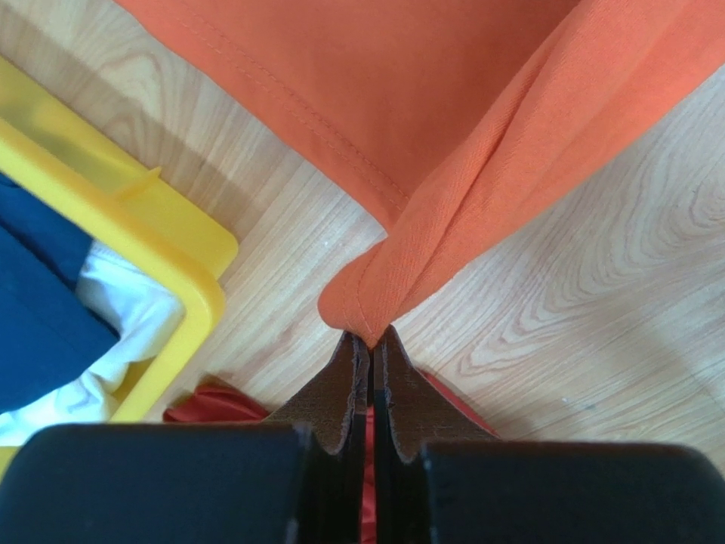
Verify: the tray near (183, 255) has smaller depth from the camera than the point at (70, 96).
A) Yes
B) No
A
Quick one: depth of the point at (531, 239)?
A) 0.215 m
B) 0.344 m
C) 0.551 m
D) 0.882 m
A
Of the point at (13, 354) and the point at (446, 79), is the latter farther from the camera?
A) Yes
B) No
B
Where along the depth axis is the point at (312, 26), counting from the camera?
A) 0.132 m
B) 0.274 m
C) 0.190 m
C
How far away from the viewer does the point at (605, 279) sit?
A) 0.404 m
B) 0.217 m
B
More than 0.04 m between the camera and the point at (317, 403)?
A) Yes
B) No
A
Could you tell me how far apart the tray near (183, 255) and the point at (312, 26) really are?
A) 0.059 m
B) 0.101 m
B
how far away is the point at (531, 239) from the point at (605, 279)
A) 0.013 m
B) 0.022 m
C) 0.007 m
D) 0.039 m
D
